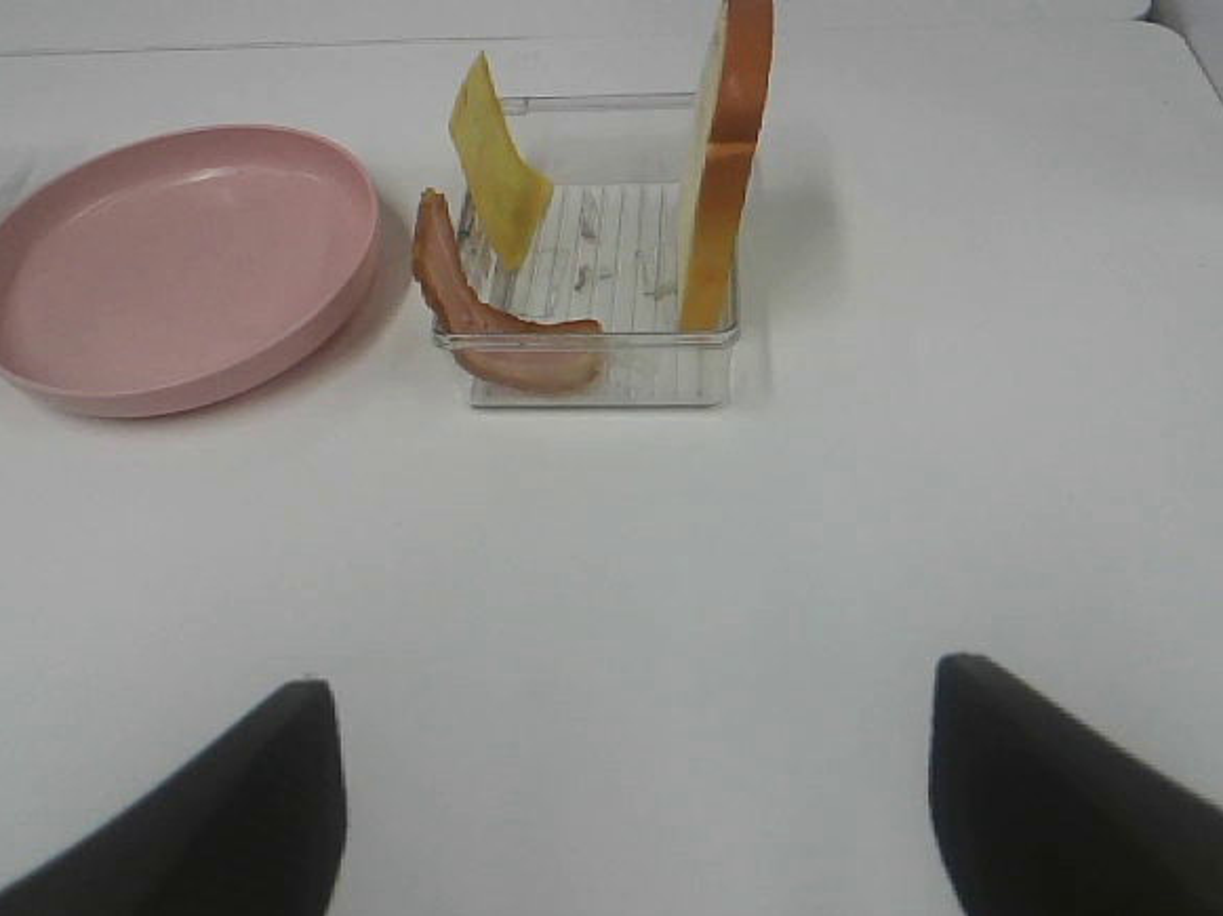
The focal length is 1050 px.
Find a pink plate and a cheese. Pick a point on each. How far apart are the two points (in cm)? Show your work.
Pink plate: pixel (158, 266), depth ~ 54.8 cm
Cheese: pixel (497, 182), depth ~ 52.9 cm
Difference in the image plane ~ 18.1 cm
Depth difference = 54.8 - 52.9 = 1.9 cm
Straight-line distance = sqrt(difference in the image plane**2 + depth difference**2) = sqrt(18.1**2 + 1.9**2) = 18.2 cm
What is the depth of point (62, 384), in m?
0.492
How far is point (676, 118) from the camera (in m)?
0.559
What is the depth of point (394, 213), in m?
0.574
